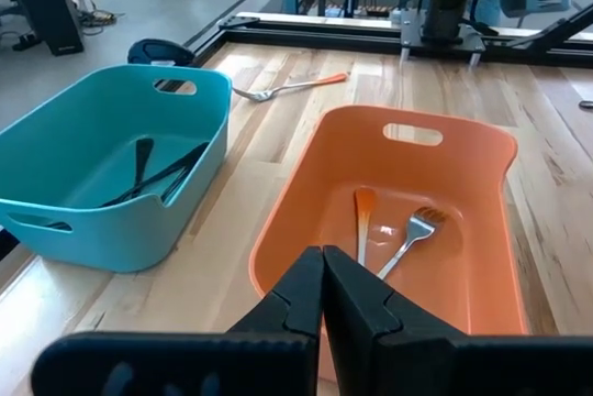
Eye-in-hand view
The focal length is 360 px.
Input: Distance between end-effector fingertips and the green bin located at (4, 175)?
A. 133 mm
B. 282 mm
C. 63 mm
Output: B
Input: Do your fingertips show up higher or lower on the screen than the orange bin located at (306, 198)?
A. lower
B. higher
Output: A
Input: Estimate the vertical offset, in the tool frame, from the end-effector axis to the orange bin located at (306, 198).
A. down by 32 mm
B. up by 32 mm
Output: A
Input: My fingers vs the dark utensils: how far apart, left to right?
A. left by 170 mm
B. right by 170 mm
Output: A
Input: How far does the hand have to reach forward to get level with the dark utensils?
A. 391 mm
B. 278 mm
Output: B
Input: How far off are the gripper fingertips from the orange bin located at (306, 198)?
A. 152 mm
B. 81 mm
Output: A
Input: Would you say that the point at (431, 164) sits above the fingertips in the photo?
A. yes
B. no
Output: A
